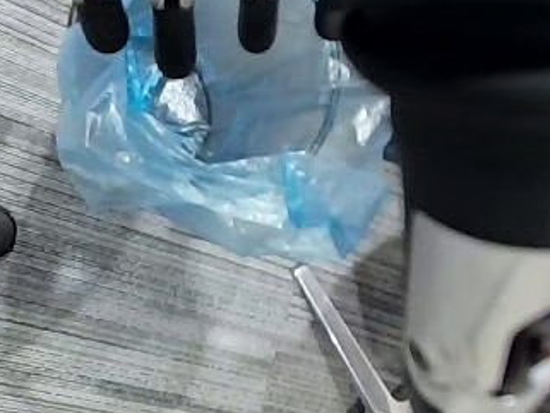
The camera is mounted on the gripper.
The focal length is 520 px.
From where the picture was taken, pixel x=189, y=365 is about 0.630 metres away.
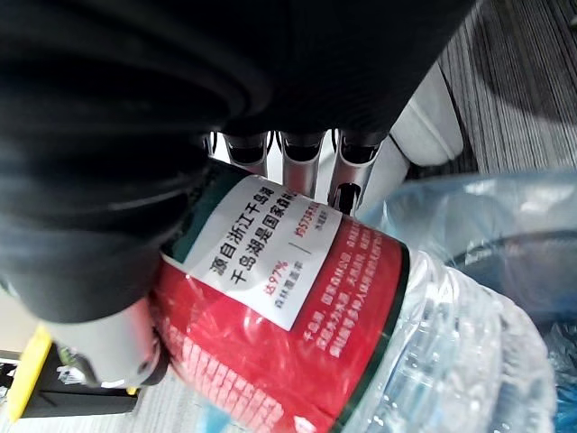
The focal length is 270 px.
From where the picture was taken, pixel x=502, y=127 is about 0.439 metres away.
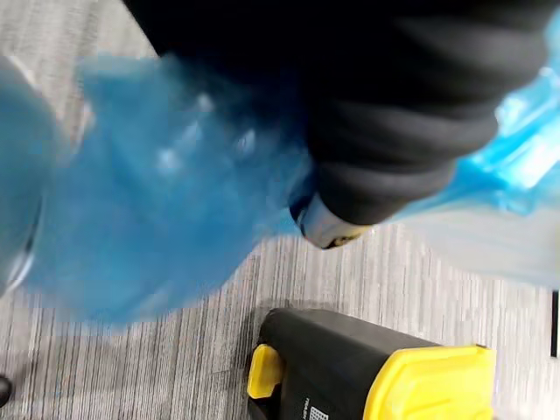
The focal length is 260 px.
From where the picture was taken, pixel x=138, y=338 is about 0.529 metres away.
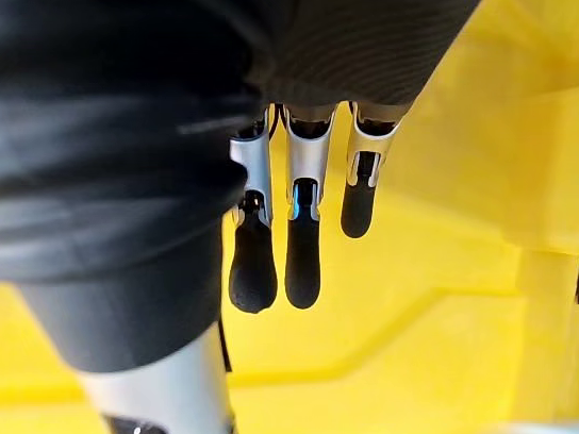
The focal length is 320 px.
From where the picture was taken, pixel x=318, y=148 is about 0.123 metres away.
